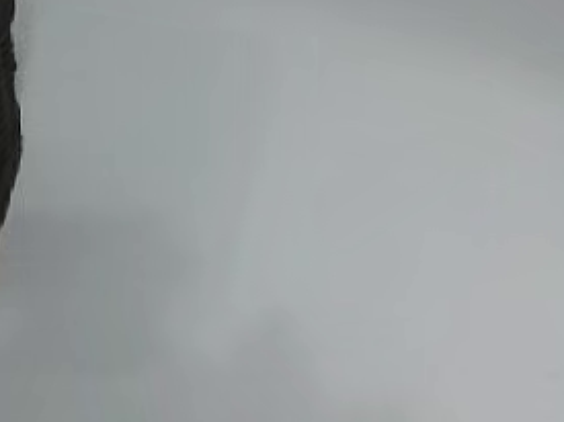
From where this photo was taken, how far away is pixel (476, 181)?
17.3 inches.

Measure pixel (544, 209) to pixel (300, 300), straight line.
4.2 inches.

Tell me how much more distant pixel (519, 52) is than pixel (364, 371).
4.4 inches.

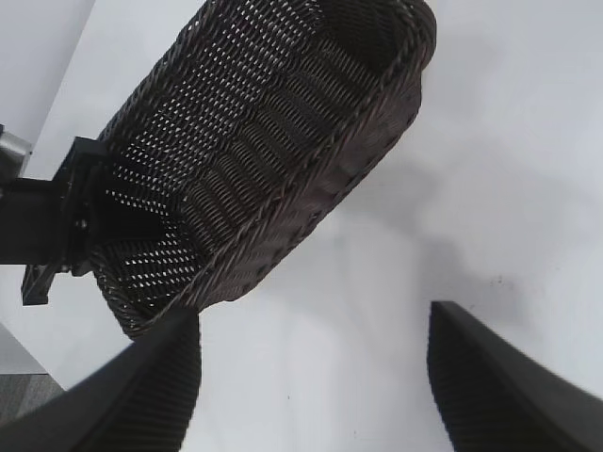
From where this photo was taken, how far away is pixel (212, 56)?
15.7 inches.

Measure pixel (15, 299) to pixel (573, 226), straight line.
23.3 inches.

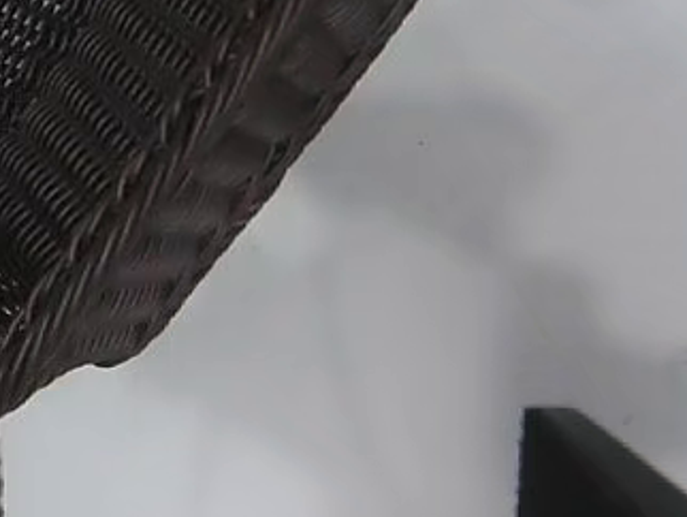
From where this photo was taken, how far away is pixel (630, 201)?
12.9 inches.

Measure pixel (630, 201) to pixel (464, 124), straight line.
2.3 inches.

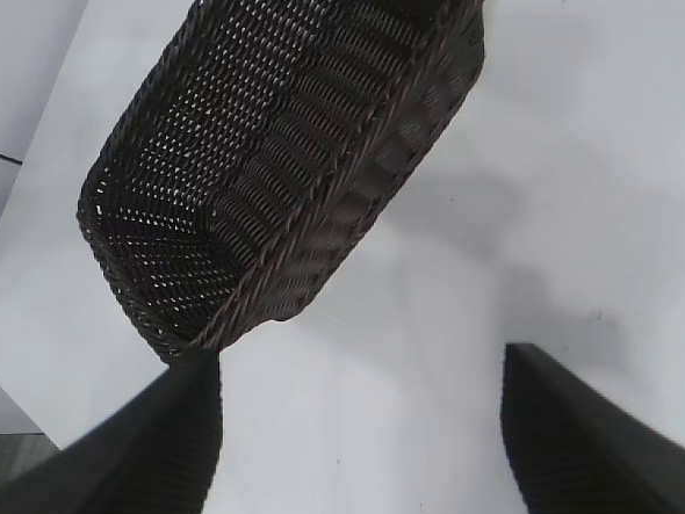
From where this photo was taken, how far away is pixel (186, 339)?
12.9 inches.

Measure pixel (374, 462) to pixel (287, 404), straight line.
2.8 inches.

